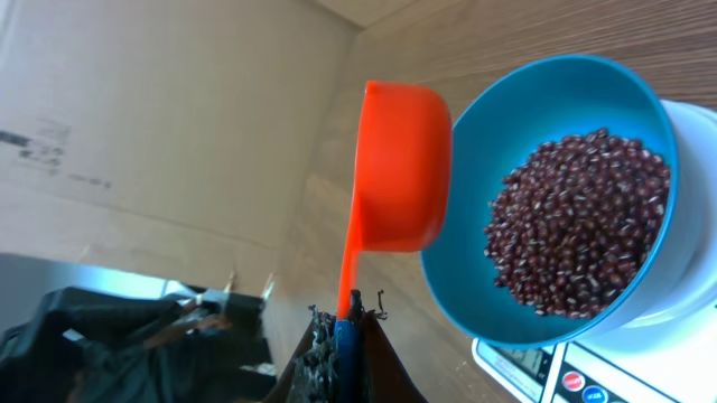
What's the distance to the white scale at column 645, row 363 from the camera position in inches?
approximately 7.8 inches
how far to the scoop at column 401, row 177 from the fingertips
[inches]
approximately 1.8 inches
You're trying to reach the white scale. Move left or right?
right
Report the distance the bowl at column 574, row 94 lies ahead of the fingertips along the gripper's heading. [inches]
approximately 6.4 inches
What is the two-direction offset between the gripper axis and the bowl in inches?
right 5.4 inches, then up 1.5 inches
